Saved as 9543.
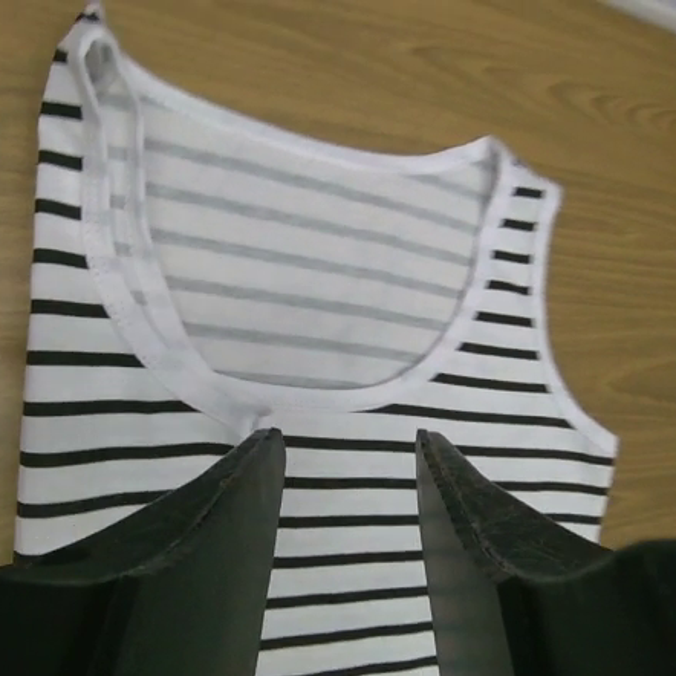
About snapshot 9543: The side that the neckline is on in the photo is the left.
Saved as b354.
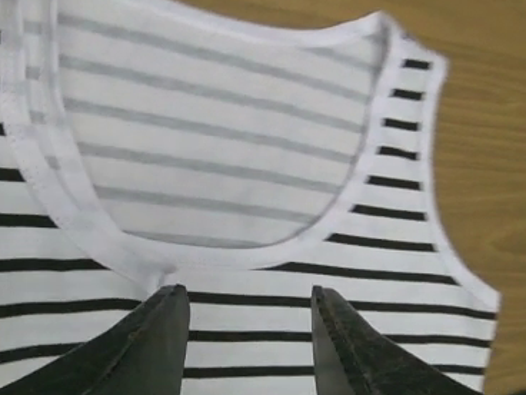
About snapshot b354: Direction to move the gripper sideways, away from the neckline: right.
